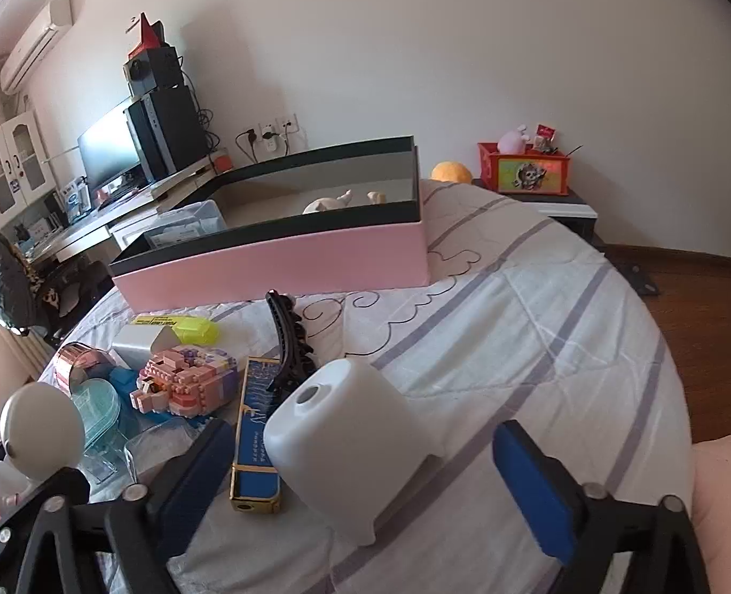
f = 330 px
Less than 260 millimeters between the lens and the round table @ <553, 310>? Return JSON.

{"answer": true}

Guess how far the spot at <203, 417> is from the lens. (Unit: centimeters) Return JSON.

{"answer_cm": 14}

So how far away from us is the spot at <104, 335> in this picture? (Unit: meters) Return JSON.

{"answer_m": 0.24}

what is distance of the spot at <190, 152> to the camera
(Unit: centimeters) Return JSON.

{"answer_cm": 113}

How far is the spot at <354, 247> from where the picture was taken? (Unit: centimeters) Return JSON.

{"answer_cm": 20}

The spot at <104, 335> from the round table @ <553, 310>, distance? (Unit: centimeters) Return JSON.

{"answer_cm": 37}

